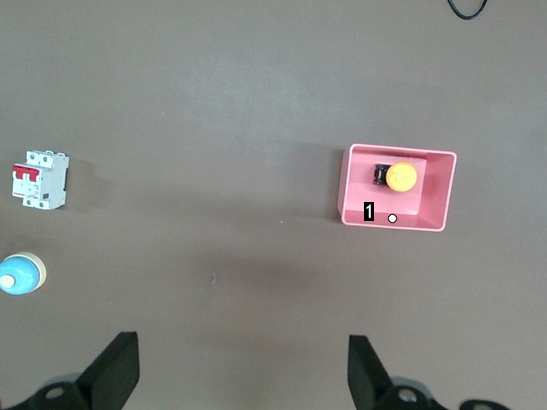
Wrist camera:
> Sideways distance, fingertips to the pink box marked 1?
0.196 metres right
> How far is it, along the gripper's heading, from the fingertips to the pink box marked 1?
about 0.367 metres
